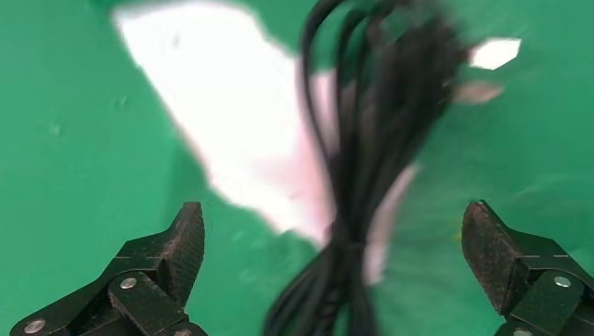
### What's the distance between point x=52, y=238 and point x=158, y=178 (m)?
0.081m

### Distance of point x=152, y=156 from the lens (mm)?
204mm

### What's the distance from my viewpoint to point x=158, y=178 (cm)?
20.6cm

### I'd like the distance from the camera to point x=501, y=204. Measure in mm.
169mm

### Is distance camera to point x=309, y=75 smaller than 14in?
Yes

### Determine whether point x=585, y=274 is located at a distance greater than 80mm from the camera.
Yes

